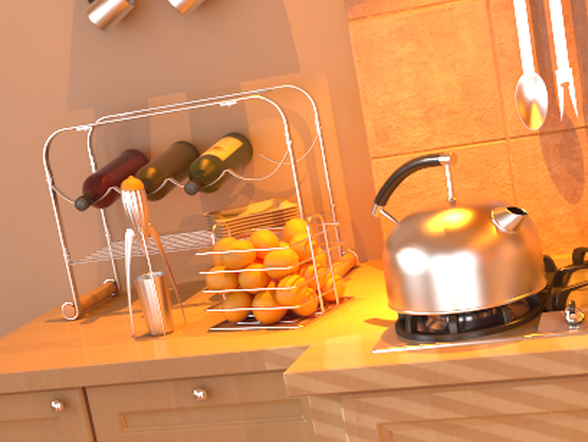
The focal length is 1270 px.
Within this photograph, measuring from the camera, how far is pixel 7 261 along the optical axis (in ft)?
9.39

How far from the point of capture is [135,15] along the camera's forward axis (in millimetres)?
2654

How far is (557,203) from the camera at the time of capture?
233 cm

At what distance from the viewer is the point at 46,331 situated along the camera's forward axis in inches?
97.4

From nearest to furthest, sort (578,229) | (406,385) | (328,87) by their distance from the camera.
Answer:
(406,385), (578,229), (328,87)

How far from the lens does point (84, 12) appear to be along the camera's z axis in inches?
106

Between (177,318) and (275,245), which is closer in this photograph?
(275,245)

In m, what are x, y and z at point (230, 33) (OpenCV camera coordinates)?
(-0.13, -0.37, 2.60)

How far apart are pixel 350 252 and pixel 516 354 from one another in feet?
2.69

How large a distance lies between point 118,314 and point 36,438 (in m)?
0.36

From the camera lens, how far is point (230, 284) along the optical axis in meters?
2.20

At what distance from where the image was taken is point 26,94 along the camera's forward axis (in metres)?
2.76

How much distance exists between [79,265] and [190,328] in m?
0.62

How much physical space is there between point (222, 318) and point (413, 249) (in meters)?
0.54

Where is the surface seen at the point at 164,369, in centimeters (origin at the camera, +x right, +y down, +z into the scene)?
(-21, 25, 210)

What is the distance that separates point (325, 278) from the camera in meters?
2.21

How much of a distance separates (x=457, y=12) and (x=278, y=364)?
28.8 inches

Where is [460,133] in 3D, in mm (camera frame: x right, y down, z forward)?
(302, -158, 2354)

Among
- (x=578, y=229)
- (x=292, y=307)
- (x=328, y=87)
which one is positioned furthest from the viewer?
(x=328, y=87)

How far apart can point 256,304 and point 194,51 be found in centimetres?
68

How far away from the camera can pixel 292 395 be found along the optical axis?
6.15ft

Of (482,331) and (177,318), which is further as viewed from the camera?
(177,318)

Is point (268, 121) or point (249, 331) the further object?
point (268, 121)
